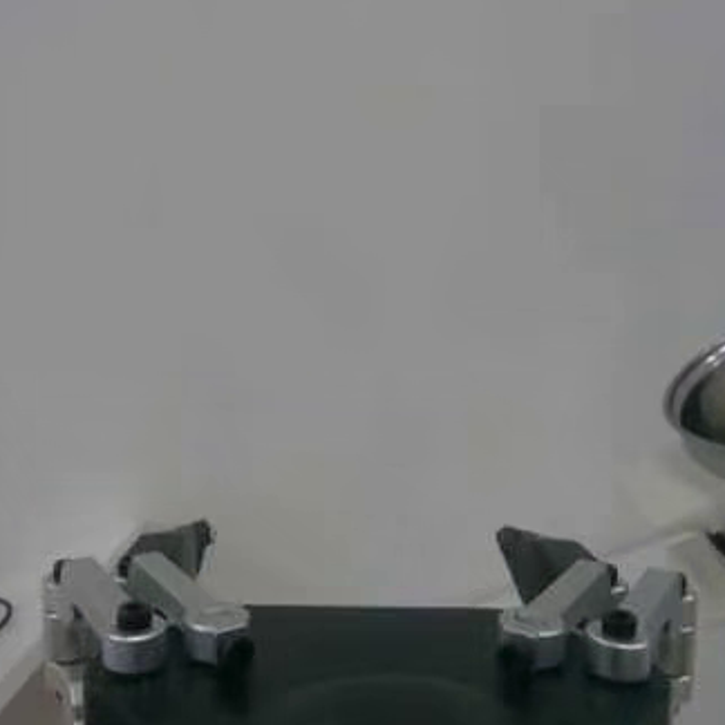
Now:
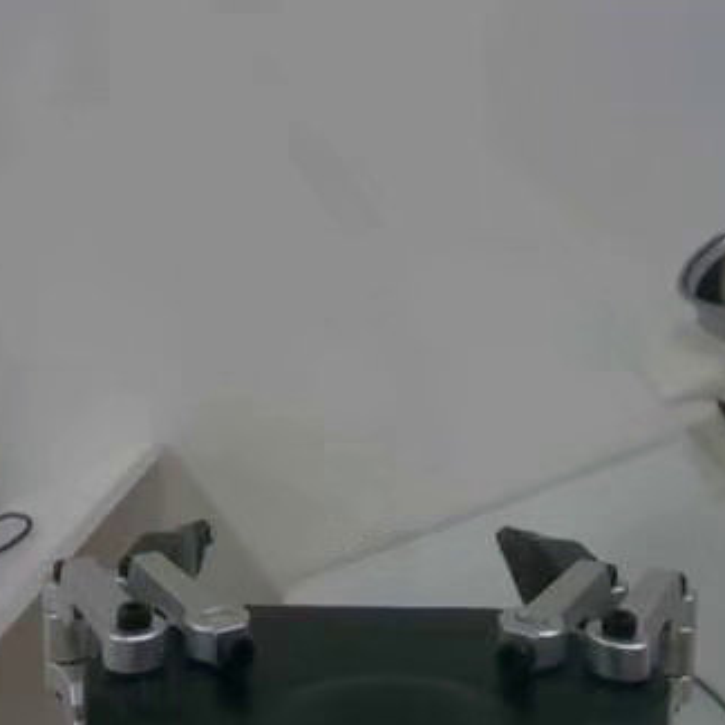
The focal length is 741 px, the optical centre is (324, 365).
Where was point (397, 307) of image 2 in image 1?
[387, 398]
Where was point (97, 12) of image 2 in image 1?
[103, 103]
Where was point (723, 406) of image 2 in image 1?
[711, 536]
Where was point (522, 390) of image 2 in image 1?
[509, 484]
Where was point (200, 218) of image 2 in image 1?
[195, 303]
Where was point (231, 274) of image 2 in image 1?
[224, 359]
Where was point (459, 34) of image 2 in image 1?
[453, 139]
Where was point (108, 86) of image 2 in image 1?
[110, 173]
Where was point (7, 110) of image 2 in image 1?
[9, 192]
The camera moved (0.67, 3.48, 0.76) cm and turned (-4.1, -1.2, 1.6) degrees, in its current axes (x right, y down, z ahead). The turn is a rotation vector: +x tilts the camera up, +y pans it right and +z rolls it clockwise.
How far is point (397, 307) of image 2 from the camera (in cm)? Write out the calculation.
Match in image 1: (387, 398)
Lens distortion: small
Without the rotation = (387, 398) rotated by (4.1, 1.2, -1.6) degrees = (403, 343)
Shift in y = 343 - 307 = 36 px
Pixels from centre = 343 - 365 = -22 px
Depth = (focal length * move down - pixels from centre * move ahead) / shift = (741 * 3.48 - (-22) * 0.76) / 36 = (2578.68 - (-16.72)) / 36 = 2595.4 / 36 = 72.1 cm
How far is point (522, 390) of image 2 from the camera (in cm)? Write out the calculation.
Match in image 1: (509, 484)
Lens distortion: small
Without the rotation = (509, 484) rotated by (4.1, 1.2, -1.6) degrees = (526, 425)
Shift in y = 425 - 390 = 35 px
Pixels from centre = 425 - 365 = 60 px
Depth = (focal length * move down - pixels from centre * move ahead) / shift = (741 * 3.48 - 60 * 0.76) / 35 = (2578.68 - 45.6) / 35 = 2533.08 / 35 = 72.4 cm
